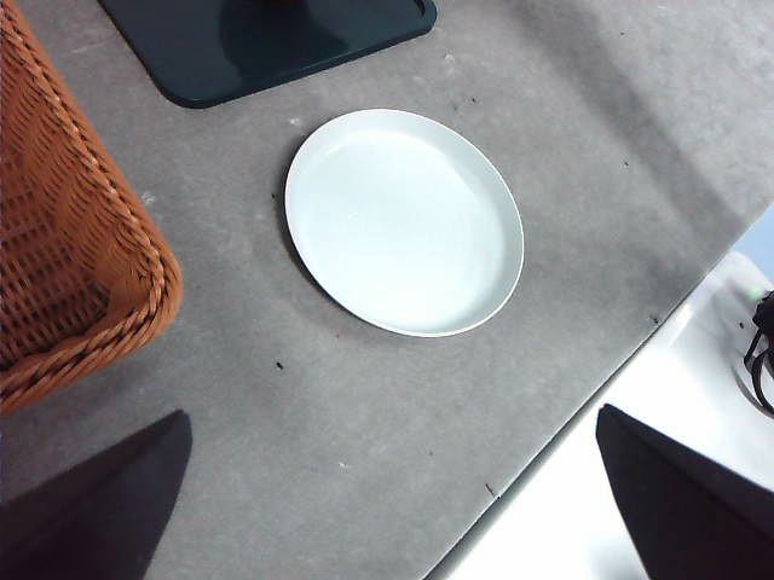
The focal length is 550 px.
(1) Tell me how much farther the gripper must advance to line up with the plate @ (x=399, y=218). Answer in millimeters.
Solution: 305
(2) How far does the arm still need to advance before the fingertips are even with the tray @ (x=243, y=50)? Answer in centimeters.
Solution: 35.3
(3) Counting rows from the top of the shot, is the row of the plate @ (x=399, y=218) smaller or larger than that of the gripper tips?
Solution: smaller
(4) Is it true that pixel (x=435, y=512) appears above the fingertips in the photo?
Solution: no
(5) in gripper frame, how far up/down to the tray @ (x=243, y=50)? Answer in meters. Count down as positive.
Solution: -0.096
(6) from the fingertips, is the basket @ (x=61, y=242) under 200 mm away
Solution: no
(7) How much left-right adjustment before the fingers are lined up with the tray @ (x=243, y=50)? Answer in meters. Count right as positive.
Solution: -0.117
